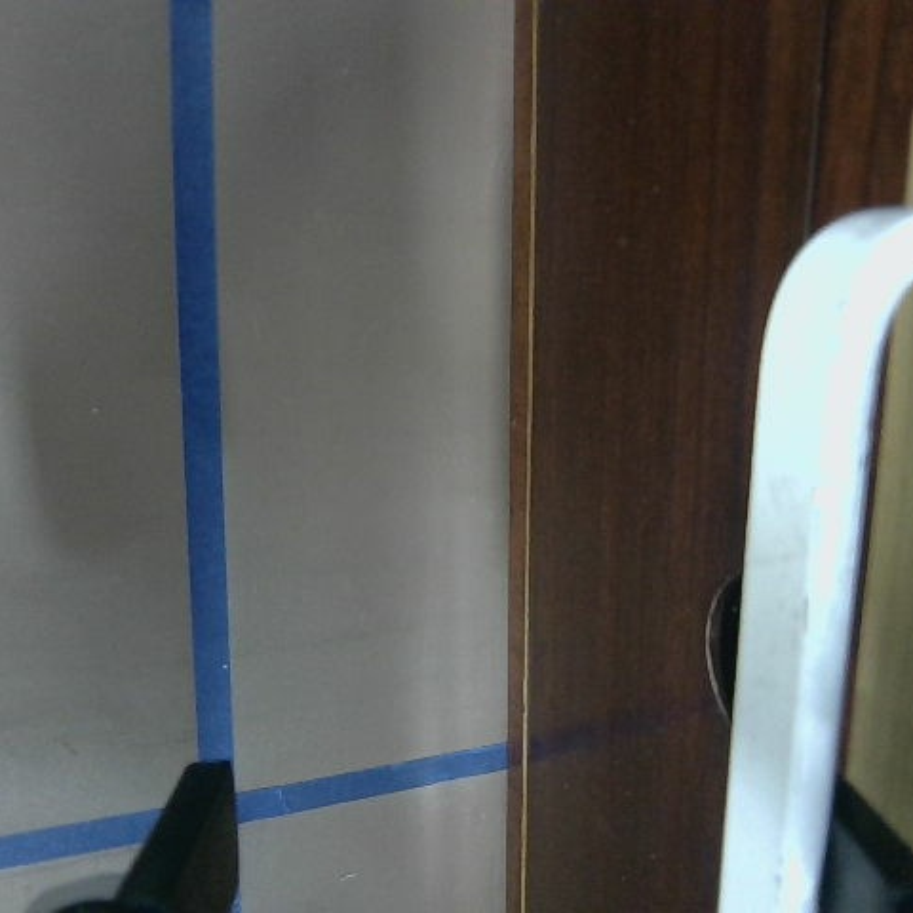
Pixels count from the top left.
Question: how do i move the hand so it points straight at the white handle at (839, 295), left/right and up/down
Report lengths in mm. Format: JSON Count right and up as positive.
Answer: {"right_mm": 37, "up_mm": 83}

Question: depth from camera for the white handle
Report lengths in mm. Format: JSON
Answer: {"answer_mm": 106}

